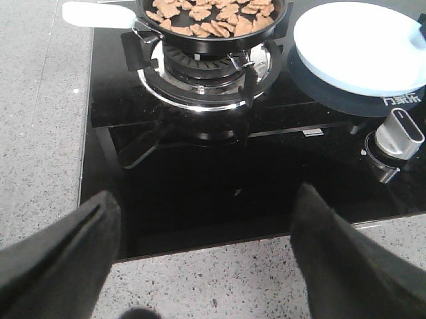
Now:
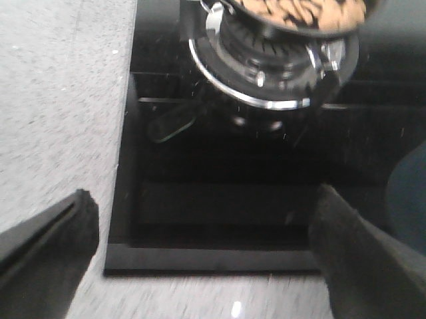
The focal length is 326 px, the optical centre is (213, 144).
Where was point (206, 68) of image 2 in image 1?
[154, 90]
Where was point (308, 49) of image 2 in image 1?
[231, 57]
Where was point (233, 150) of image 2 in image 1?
[184, 149]
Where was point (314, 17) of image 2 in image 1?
[230, 32]
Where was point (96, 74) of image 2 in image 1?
[60, 110]
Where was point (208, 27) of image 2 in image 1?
[152, 58]
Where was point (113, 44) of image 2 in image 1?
[74, 85]
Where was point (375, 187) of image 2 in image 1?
[310, 159]
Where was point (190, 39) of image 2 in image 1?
[138, 70]
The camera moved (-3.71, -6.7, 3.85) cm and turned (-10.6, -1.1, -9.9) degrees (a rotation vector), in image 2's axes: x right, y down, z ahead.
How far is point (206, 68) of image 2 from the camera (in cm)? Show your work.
Same point in image 1: (154, 90)
Lens distortion: small
With the camera's turn undone = (154, 90) rotated by (10.6, 1.1, 9.9) degrees = (174, 16)
Parallax in y = 16 - 68 = -52 px
Pixels from centre = 16 - 144 = -128 px
Depth = (focal length * move down - pixels from centre * move ahead) / parallax = (326 * (-6.7) - (-128) * 3.85) / (-52) = (-2184.2 - (-492.8)) / (-52) = -1691.4 / (-52) = 32.5 cm
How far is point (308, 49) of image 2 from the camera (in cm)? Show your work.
Same point in image 1: (231, 57)
Lens distortion: small
With the camera's turn undone = (231, 57) rotated by (10.6, 1.1, 9.9) degrees = (260, -6)
Parallax in y = -6 - 49 = -55 px
Pixels from centre = -6 - 144 = -150 px
Depth = (focal length * move down - pixels from centre * move ahead) / parallax = (326 * (-6.7) - (-150) * 3.85) / (-55) = (-2184.2 - (-577.5)) / (-55) = -1606.7 / (-55) = 29.2 cm
